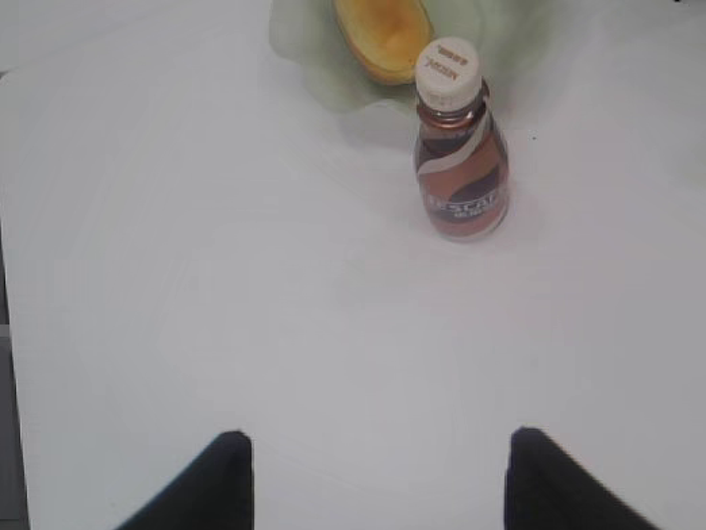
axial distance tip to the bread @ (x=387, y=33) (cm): 39.2
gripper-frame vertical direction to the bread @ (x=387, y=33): up
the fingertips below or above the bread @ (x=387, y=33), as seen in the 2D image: below
